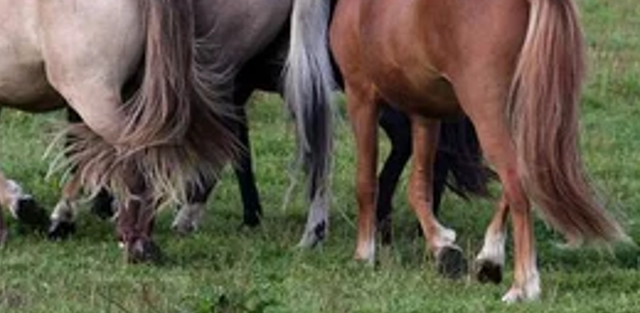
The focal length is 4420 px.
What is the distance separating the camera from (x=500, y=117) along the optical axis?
17.9 metres

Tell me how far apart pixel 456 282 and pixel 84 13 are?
2.11 m

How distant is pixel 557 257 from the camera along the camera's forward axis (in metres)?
20.2

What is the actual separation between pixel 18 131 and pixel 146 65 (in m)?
7.43

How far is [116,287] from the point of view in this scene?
61.0 ft

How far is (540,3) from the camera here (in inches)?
686

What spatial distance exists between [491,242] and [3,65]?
2.76 m

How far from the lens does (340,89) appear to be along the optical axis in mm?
22203

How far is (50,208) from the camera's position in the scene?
901 inches

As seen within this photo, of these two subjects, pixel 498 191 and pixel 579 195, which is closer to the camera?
pixel 579 195

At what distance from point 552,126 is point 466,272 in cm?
188

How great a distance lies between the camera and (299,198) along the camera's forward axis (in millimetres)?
23644

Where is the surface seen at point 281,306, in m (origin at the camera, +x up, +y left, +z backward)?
(-0.59, 0.15, -17.46)

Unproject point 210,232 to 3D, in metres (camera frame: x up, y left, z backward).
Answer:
(-0.38, 0.54, -21.88)

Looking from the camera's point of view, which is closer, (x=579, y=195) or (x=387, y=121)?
(x=579, y=195)

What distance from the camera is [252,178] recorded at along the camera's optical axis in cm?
2223

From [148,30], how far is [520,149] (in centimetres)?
251

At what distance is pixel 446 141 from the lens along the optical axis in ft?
70.4

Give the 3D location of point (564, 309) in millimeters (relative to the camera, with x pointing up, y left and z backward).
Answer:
(-603, -967, -17488)

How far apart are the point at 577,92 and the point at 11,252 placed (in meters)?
3.83
